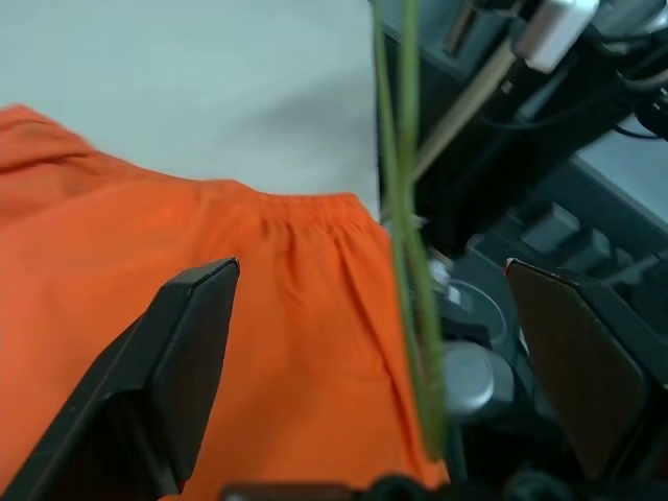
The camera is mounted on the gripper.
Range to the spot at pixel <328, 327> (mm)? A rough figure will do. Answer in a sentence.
Measured from the camera, the spot at pixel <328, 327> is 251 mm away.
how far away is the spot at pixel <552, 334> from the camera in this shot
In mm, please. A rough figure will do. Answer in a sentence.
From the lens, the spot at pixel <552, 334> is about 85 mm away.
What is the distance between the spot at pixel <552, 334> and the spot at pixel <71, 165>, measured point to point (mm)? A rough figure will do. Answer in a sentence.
The real-world distance between the spot at pixel <552, 334> and the spot at pixel <71, 165> is approximately 251 mm.
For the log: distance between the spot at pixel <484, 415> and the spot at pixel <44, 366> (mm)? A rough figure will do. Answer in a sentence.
The spot at pixel <484, 415> and the spot at pixel <44, 366> are 390 mm apart.
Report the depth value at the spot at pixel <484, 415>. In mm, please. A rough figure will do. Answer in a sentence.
The camera sees the spot at pixel <484, 415> at a depth of 416 mm.
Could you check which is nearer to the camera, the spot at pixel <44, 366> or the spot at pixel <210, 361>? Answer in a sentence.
In the comparison between the spot at pixel <44, 366> and the spot at pixel <210, 361>, the closer to the camera is the spot at pixel <210, 361>.
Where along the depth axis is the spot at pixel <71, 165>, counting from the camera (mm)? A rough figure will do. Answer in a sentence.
Seen from the camera, the spot at pixel <71, 165> lies at a depth of 230 mm.
